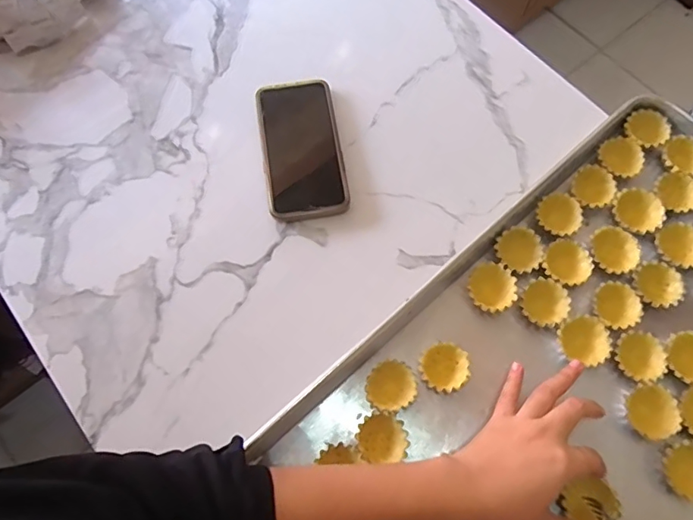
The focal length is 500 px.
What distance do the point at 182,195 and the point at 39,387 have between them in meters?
0.989

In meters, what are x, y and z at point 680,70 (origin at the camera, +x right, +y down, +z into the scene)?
(1.092, -0.618, 1.641)

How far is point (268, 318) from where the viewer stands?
46.9cm

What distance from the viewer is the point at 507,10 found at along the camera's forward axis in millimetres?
1323

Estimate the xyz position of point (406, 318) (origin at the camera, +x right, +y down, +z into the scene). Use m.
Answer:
(0.054, 0.053, 0.453)

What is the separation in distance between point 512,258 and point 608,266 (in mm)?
87

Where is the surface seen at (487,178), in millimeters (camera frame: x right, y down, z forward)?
(144, -83, 513)

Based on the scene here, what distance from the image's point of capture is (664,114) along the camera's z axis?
51.3cm

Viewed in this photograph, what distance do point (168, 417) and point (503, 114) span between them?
44.8 centimetres

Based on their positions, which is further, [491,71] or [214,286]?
[491,71]

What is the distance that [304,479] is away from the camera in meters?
0.330

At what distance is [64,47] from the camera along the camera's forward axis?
576mm

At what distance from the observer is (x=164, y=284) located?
0.484 m

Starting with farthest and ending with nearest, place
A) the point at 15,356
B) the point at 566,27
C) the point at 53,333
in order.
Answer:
the point at 566,27, the point at 15,356, the point at 53,333

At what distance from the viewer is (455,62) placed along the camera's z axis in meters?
0.561

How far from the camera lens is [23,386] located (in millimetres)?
1208

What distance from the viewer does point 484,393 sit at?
0.450 metres

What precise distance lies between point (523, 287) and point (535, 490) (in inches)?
7.11

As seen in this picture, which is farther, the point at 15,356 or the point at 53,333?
the point at 15,356

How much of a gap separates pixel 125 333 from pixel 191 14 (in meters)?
0.373

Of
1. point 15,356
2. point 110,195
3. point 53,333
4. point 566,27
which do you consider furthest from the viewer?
point 566,27

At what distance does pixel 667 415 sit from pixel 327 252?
32.4cm

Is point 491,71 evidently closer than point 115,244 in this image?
No
